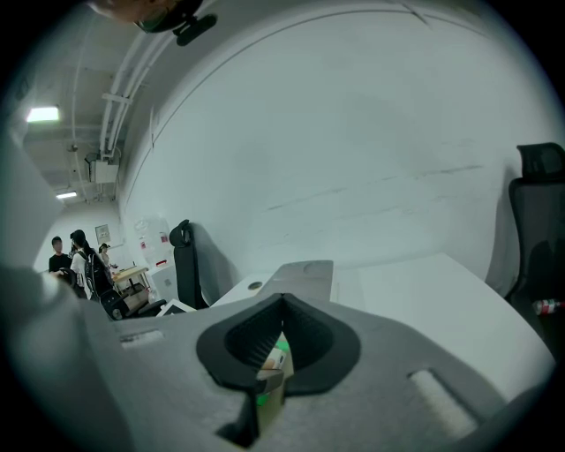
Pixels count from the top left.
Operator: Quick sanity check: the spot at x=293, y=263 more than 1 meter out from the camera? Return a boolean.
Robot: false
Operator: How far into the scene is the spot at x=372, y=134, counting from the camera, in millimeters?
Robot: about 374 millimeters
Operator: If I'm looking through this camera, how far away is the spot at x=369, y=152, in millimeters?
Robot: about 394 millimeters
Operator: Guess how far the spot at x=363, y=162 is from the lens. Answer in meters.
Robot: about 0.412 meters
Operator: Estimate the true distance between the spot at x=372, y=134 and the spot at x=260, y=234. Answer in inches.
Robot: about 24.7 inches
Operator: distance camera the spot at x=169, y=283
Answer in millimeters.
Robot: about 904 millimeters
